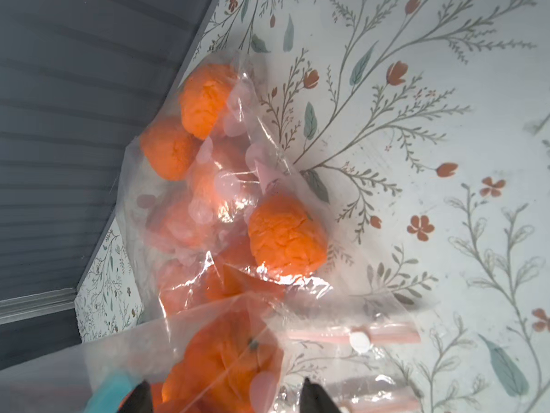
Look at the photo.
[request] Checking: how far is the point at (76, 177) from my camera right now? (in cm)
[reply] approximately 53.5 centimetres
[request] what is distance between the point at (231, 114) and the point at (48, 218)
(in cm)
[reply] approximately 51.8 centimetres
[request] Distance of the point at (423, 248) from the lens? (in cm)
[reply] approximately 23.6 centimetres
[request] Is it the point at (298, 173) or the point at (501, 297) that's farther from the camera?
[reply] the point at (298, 173)
